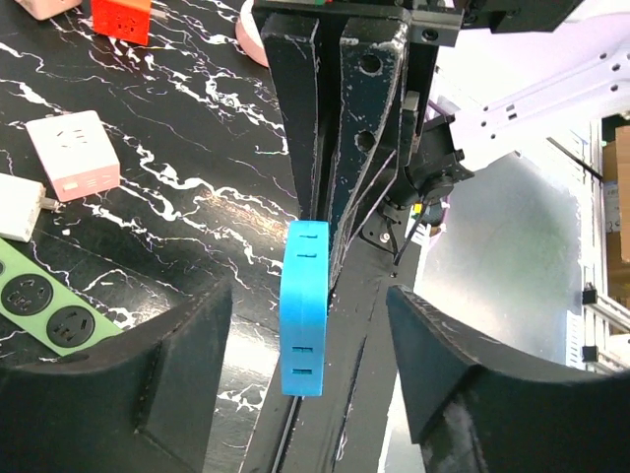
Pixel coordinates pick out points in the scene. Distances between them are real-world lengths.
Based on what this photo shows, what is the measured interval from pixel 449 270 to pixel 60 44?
0.589 metres

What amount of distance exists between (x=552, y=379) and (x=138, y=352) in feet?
0.241

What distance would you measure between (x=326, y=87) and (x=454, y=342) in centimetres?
11.9

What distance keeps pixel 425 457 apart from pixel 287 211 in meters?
0.418

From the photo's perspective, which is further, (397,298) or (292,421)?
(292,421)

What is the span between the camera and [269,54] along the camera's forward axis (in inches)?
5.72

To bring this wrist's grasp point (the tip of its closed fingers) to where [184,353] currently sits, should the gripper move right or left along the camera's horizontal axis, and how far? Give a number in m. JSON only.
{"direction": "left", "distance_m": 0.030}

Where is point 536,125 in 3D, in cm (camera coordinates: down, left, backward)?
(-11.9, -22.9, -39.5)

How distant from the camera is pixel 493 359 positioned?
76mm

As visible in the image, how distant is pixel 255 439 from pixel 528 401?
0.416 meters

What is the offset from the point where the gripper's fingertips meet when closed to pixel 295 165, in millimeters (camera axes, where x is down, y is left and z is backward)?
(-54, 8, -28)

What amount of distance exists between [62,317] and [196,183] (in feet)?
0.653

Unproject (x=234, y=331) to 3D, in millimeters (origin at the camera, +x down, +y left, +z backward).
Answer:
(102, 91, -430)

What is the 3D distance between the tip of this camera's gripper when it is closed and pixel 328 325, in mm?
343

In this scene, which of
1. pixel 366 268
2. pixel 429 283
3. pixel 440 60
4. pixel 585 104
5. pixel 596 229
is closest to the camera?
pixel 585 104

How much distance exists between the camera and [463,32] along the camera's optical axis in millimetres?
672

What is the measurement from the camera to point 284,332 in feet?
0.443

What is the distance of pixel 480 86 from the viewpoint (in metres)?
0.745

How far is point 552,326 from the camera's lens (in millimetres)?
673

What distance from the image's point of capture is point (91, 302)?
1.231ft

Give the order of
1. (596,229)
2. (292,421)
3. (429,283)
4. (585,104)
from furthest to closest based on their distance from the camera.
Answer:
(596,229) → (429,283) → (292,421) → (585,104)

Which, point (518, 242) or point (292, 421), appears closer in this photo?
point (292, 421)

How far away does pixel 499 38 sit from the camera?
0.661 metres

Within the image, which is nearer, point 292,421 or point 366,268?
point 292,421

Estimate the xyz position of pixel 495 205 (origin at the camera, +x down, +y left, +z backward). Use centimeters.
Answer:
(-6.3, -32.5, -69.3)

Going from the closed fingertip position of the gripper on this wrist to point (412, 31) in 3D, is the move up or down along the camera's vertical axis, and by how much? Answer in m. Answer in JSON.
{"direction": "up", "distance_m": 0.097}

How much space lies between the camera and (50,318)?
331mm
